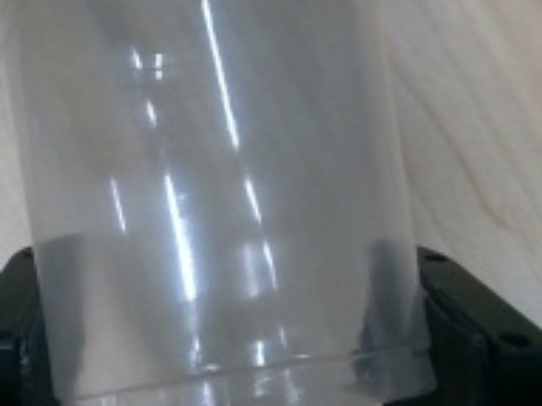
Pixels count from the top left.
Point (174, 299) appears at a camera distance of 7.3 centimeters.
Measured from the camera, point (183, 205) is 7.5 centimeters away.
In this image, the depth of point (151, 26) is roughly 7.6 centimeters.
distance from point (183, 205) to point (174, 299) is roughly 1.1 centimeters
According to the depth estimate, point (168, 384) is 7.2 centimeters from the camera.
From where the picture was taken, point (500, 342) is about 7.6 centimeters away.
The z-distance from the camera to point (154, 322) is 7.3 centimeters.
